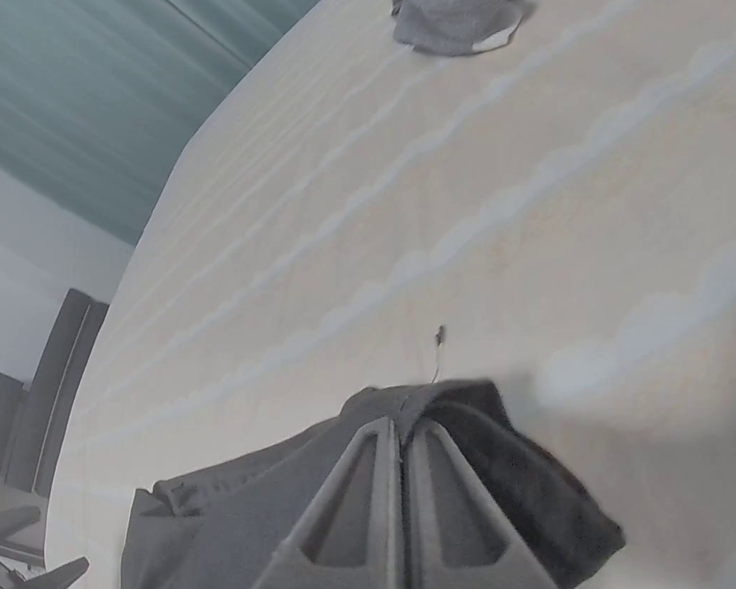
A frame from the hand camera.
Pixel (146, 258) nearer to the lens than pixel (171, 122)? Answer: Yes.
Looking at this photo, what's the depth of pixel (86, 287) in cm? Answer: Approximately 201.8 cm.
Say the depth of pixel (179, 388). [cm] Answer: Approximately 32.3 cm.
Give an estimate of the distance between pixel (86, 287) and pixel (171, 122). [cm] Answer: Approximately 122.7 cm.
